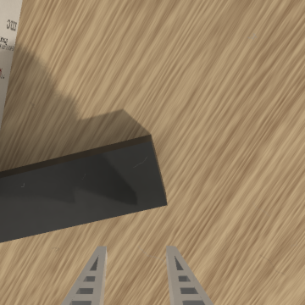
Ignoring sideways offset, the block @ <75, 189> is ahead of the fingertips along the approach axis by 3 centimetres.
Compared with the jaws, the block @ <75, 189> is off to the left.
